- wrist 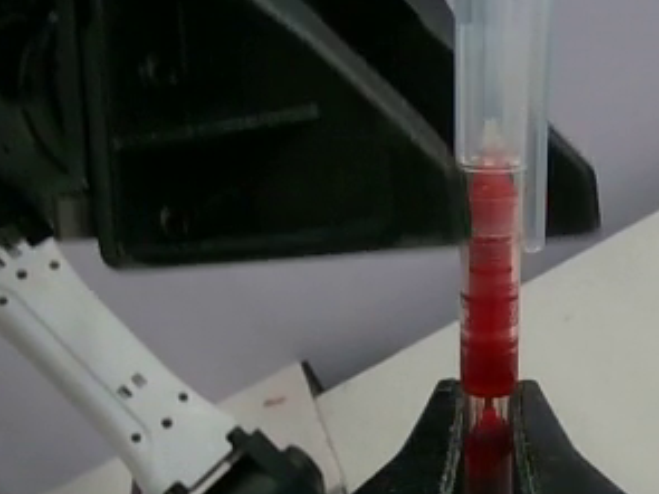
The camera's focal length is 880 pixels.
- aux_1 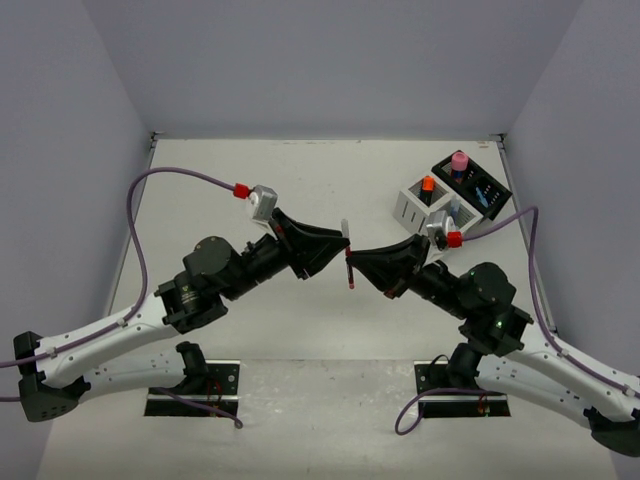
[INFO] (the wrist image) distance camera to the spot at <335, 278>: 33.0in.
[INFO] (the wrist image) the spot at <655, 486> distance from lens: 21.9in.
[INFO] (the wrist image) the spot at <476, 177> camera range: 5.2in.
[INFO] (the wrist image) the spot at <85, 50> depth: 7.5in.
